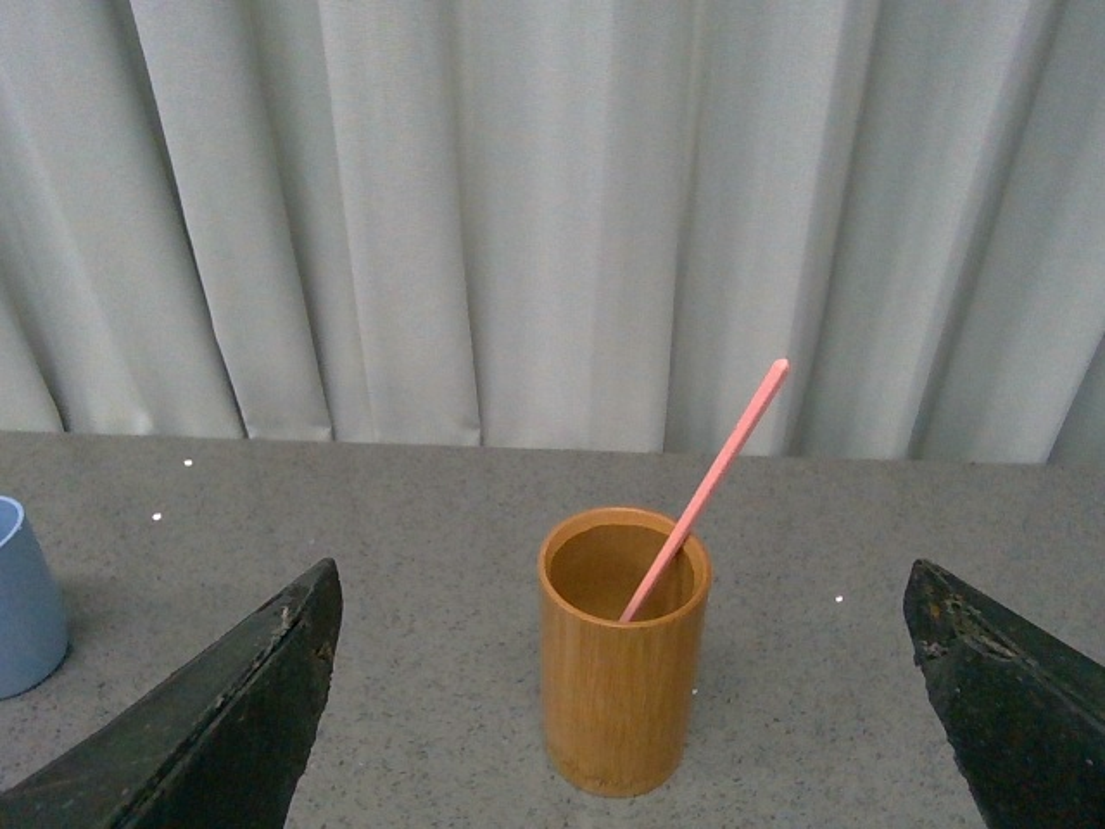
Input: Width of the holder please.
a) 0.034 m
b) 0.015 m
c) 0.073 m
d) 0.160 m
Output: c
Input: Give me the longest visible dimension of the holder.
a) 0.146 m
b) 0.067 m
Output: a
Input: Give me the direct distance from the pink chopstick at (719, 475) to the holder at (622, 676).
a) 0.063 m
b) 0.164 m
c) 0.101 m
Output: c
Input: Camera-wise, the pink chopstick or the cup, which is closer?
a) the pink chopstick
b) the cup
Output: a
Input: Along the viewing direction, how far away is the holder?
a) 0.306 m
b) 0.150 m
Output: a
